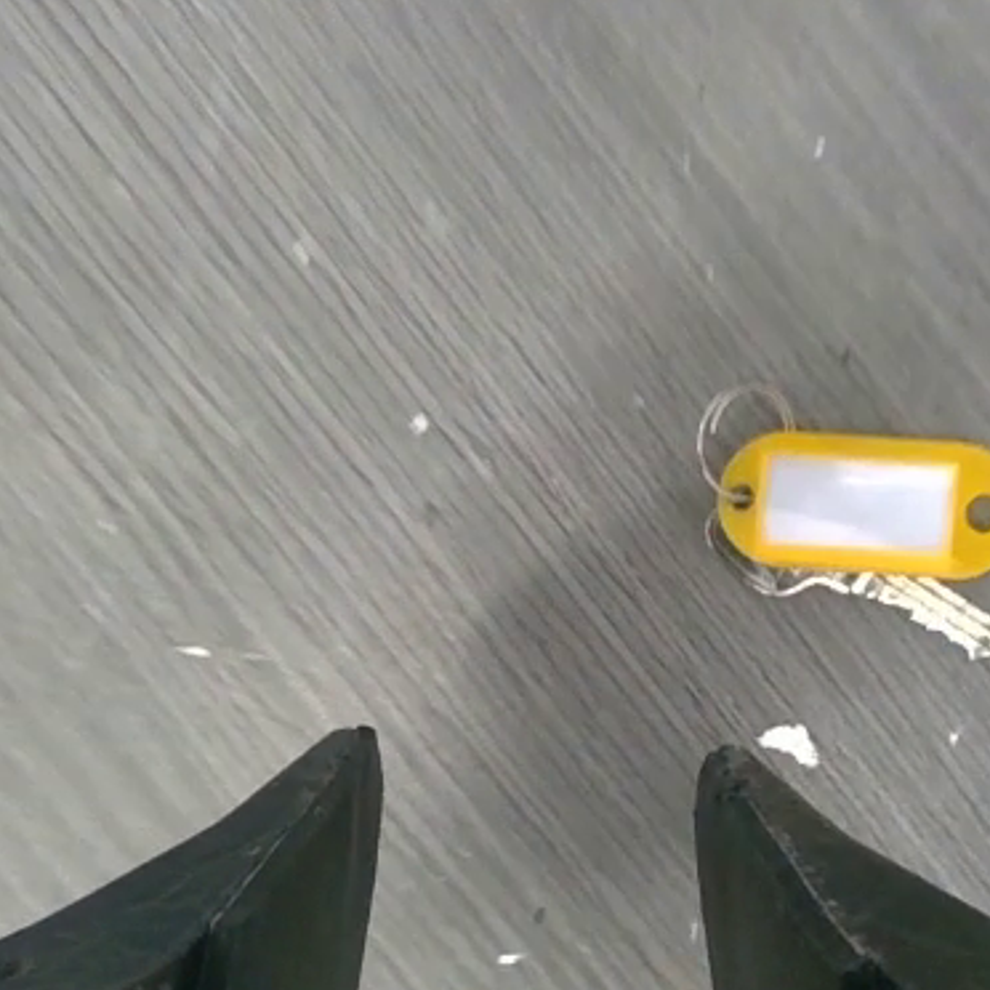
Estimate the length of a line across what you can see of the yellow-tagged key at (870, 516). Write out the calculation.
Physical size ≈ 2.1 cm
Opposite edges: (867, 571), (875, 439)
Apparent size = sqrt((875 - 867)^2 + (571 - 439)^2) = 132 px
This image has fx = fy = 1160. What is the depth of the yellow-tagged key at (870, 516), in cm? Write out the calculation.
Distance from the camera = focal length * physical size / apparent size = 1160 * 2.1 / 132 = 18.5 cm
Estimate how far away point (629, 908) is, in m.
0.20
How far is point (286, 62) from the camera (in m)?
0.19
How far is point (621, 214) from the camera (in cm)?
18.7
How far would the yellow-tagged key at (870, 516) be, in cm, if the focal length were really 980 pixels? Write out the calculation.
Distance from the camera = focal length * physical size / apparent size = 980 * 2.1 / 132 = 15.6 cm
